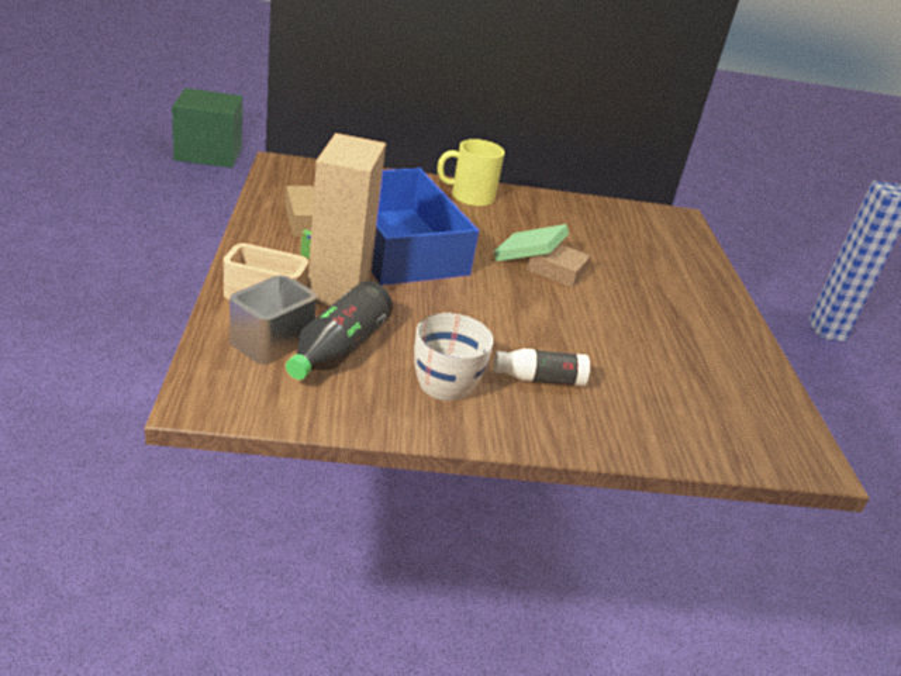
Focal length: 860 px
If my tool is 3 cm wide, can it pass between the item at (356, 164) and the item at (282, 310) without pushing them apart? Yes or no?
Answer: yes
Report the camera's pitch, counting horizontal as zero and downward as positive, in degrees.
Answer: 34
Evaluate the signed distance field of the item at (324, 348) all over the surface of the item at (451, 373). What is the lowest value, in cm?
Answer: 8
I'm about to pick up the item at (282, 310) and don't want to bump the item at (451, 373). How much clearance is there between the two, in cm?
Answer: 15
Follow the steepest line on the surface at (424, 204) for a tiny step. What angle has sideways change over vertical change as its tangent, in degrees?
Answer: 0
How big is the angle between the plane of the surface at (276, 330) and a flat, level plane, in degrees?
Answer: 90
